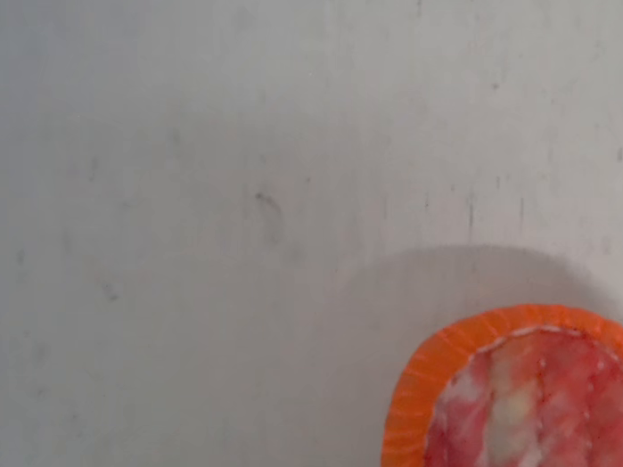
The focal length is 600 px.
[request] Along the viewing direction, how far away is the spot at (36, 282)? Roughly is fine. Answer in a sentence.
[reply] Measured from the camera, the spot at (36, 282) is 11 cm away.
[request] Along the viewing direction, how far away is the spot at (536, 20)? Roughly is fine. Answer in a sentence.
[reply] Measured from the camera, the spot at (536, 20) is 10 cm away.
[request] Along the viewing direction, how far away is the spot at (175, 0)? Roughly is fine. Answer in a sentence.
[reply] Measured from the camera, the spot at (175, 0) is 10 cm away.
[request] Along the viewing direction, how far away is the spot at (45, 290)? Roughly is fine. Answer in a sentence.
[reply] Measured from the camera, the spot at (45, 290) is 11 cm away.
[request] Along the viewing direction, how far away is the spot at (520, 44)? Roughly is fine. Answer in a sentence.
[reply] Measured from the camera, the spot at (520, 44) is 10 cm away.
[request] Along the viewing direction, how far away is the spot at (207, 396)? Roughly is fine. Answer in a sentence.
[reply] Measured from the camera, the spot at (207, 396) is 11 cm away.
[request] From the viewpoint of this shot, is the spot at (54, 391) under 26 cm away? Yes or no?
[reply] Yes
